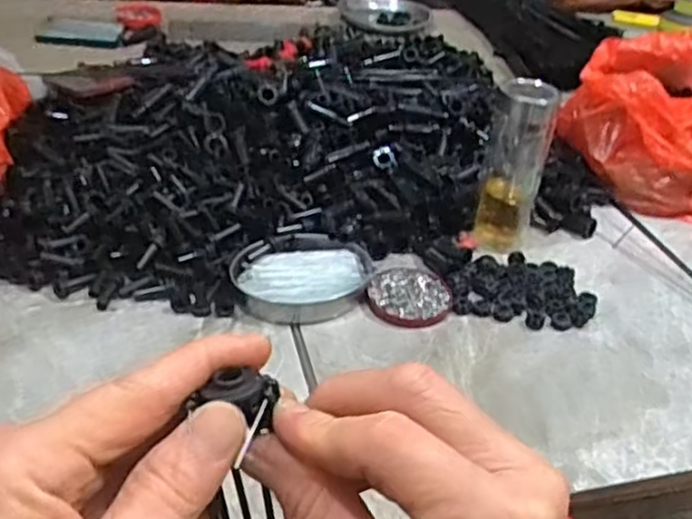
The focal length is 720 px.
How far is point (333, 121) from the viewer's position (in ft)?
2.914

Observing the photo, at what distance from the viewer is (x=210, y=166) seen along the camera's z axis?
30.88 inches

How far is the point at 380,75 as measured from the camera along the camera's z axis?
1.055m

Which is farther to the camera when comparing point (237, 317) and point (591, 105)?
point (591, 105)

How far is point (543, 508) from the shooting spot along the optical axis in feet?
0.602

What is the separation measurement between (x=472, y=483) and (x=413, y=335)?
1.570 ft

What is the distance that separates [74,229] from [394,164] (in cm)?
34.4

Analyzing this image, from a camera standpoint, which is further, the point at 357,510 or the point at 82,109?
the point at 82,109

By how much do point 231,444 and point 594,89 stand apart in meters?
0.803

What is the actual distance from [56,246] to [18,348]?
11.2 cm

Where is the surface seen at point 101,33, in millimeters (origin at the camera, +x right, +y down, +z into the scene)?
(-383, -354, 1187)

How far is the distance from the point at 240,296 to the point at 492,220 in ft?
0.981

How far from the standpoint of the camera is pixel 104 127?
85.5 cm

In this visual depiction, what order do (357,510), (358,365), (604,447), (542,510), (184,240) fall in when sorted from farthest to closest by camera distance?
(184,240) → (358,365) → (604,447) → (357,510) → (542,510)

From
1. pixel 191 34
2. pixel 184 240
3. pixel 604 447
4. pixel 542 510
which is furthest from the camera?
pixel 191 34

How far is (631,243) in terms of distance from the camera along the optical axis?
82.3 cm

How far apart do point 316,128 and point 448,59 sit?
0.393 metres

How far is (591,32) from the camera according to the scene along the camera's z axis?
51.29 inches

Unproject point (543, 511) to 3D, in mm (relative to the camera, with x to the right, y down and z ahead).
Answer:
(52, 66, 183)

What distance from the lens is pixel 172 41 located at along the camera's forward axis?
1201 millimetres

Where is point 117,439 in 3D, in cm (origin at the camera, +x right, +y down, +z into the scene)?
(-6.3, 5.0, 20.1)

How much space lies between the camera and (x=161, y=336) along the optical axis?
63.5 cm

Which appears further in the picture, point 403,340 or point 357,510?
point 403,340
